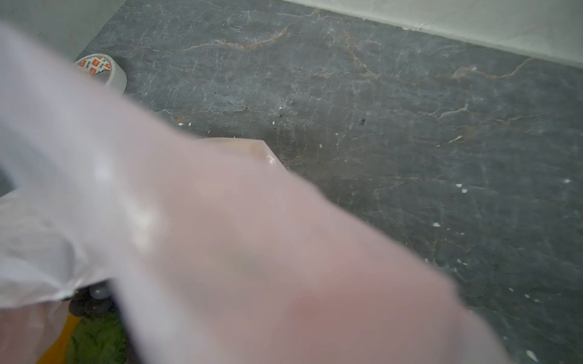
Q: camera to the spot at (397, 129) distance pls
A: Along the camera's viewing axis, the spot at (397, 129) is 263 mm out.
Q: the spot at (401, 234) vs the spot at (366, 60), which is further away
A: Between the spot at (401, 234) and the spot at (366, 60), the one lying at greater depth is the spot at (366, 60).
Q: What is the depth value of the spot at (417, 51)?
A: The depth of the spot at (417, 51) is 298 mm.
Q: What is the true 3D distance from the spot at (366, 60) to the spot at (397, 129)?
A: The distance of the spot at (366, 60) from the spot at (397, 129) is about 114 mm.
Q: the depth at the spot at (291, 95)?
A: The spot at (291, 95) has a depth from the camera of 295 mm.
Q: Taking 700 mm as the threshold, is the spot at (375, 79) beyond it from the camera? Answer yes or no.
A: no
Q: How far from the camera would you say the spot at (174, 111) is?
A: Looking through the camera, the spot at (174, 111) is about 309 mm away.
